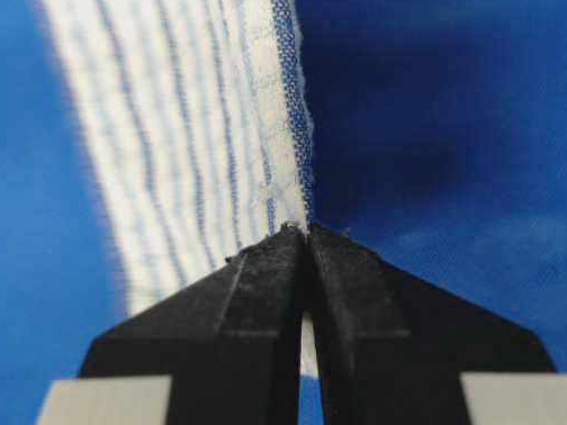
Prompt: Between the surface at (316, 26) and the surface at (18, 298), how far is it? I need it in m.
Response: approx 0.157 metres

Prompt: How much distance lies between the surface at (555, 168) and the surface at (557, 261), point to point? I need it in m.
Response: Estimated: 0.033 metres.

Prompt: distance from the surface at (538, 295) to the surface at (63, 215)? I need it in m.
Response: roughly 0.180 metres

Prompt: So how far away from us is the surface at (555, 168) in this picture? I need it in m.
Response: About 0.255 metres.

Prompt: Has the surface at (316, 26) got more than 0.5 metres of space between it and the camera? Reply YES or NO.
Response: NO

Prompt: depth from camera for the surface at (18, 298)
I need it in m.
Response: 0.290 metres, roughly.

